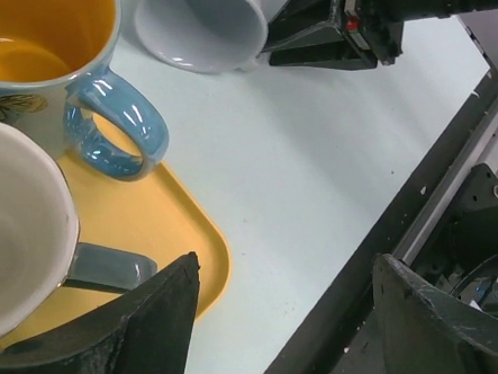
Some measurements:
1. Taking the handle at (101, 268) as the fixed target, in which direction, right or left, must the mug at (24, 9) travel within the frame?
right
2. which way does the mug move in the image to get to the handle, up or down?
down
